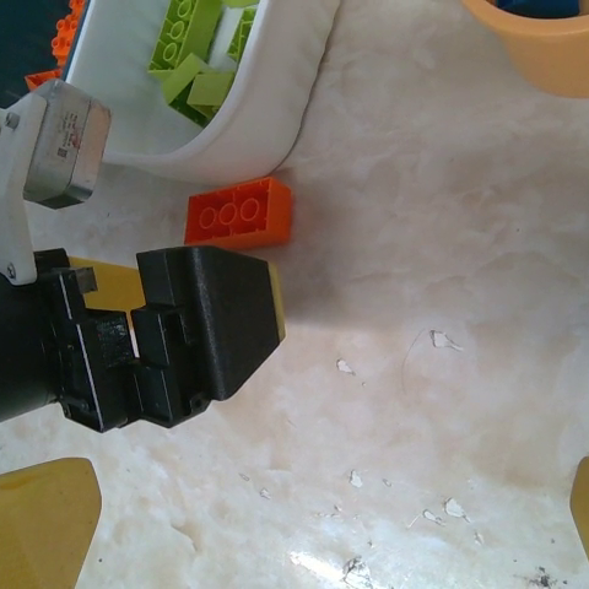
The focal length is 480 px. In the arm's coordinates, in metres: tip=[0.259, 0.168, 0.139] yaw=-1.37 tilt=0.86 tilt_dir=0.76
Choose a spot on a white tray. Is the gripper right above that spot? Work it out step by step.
White tray: at (249, 138)
Going straight down, the gripper lands at: (497, 447)
Error right in the image ≈ -0.100 m
Error up in the image ≈ 0.152 m
Image right, in the arm's axes = (cos(yaw), sin(yaw)) = (cos(-1.37), sin(-1.37)) = (0.199, -0.980)
Image up, in the arm's axes = (-sin(yaw), cos(yaw)) = (0.980, 0.199)
Move = error right * image right + error up * image up = -0.100 * (0.199, -0.980) + 0.152 * (0.980, 0.199) = (0.129, 0.128) m
New position = tip + move = (0.259, 0.168) + (0.129, 0.128) = (0.388, 0.296) m
Distance to move = sqrt(0.129^2 + 0.128^2) = 0.182 m
Lined up (within 0.02 m)? 0.182 >= 0.02, so no
